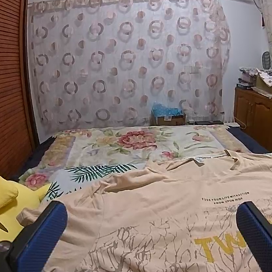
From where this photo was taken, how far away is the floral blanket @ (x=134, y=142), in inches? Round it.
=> Roughly 51 in
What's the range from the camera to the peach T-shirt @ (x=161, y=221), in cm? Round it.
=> Roughly 29 cm
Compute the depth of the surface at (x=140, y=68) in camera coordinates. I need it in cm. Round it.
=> Roughly 201 cm
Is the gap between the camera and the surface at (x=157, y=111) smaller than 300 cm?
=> Yes
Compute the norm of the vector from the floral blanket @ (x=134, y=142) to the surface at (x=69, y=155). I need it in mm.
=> Roughly 419 mm
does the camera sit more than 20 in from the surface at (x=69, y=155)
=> Yes
